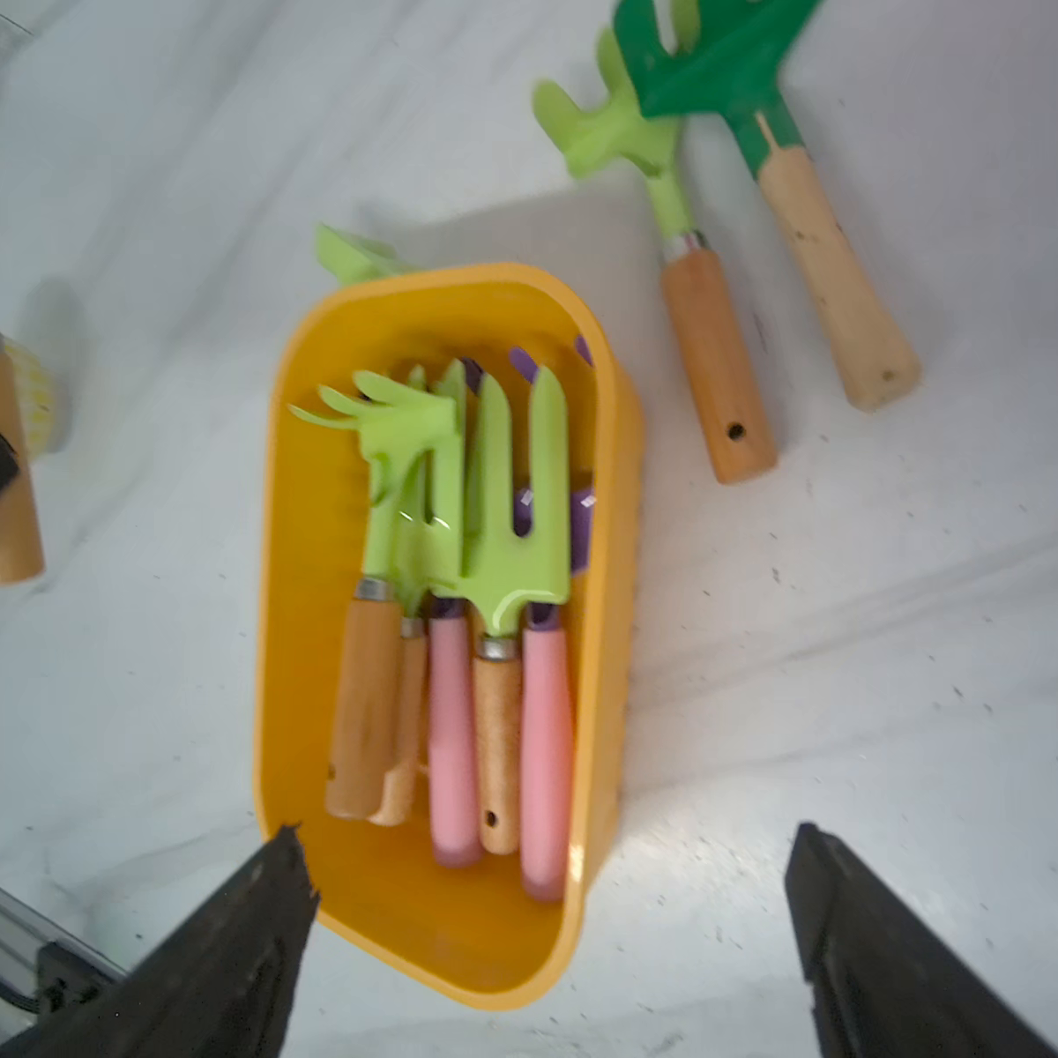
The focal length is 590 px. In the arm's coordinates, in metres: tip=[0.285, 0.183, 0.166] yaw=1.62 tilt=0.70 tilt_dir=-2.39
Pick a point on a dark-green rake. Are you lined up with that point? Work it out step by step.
Dark-green rake: at (828, 275)
Where the gripper would land if it went straight down: (752, 690)
Error right in the image ~ 0.032 m
Error up in the image ~ 0.137 m
Image right, in the arm's axes = (cos(yaw), sin(yaw)) = (cos(1.62), sin(1.62)) = (-0.049, 0.999)
Image up, in the arm's axes = (-sin(yaw), cos(yaw)) = (-0.999, -0.049)
Move = error right * image right + error up * image up = 0.032 * (-0.049, 0.999) + 0.137 * (-0.999, -0.049) = (-0.138, 0.025) m
New position = tip + move = (0.285, 0.183) + (-0.138, 0.025) = (0.147, 0.208) m
Distance to move = sqrt((-0.138)**2 + 0.025**2) = 0.140 m
Lined up (within 0.02 m)? 0.140 >= 0.02, so no
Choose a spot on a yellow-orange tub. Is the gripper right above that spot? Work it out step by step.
Yellow-orange tub: at (279, 549)
Where the gripper would land if it went straight down: (752, 690)
Error right in the image ~ -0.189 m
Error up in the image ~ 0.050 m
Image right, in the arm's axes = (cos(yaw), sin(yaw)) = (cos(1.62), sin(1.62)) = (-0.049, 0.999)
Image up, in the arm's axes = (-sin(yaw), cos(yaw)) = (-0.999, -0.049)
Move = error right * image right + error up * image up = -0.189 * (-0.049, 0.999) + 0.050 * (-0.999, -0.049) = (-0.041, -0.191) m
New position = tip + move = (0.285, 0.183) + (-0.041, -0.191) = (0.244, -0.008) m
Distance to move = sqrt((-0.041)**2 + (-0.191)**2) = 0.195 m
Lined up (within 0.02 m)? 0.195 >= 0.02, so no
